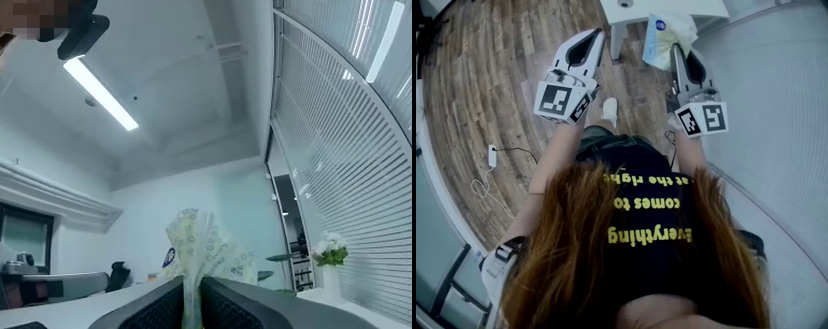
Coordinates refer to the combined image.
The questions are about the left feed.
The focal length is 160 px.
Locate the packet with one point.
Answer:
[196, 243]

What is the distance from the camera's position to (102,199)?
2.937 metres

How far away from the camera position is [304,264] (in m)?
1.937

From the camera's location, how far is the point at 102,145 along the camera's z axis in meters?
3.139

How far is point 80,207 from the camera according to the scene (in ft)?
7.707

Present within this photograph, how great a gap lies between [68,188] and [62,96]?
1482 millimetres

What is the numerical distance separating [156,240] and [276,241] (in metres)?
1.898

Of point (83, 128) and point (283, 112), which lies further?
point (83, 128)

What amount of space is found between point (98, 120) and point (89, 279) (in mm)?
3215

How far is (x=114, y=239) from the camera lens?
8.691 ft

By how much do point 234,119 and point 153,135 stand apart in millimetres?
1676

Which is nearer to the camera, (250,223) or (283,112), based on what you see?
(283,112)

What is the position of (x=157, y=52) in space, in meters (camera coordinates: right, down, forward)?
(-0.625, -1.559, 2.026)

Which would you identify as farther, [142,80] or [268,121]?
[142,80]

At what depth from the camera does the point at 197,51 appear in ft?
6.997

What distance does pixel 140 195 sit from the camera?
2965 millimetres

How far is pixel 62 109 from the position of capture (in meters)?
2.183

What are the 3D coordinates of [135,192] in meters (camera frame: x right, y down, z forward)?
(-1.390, 0.537, 3.022)
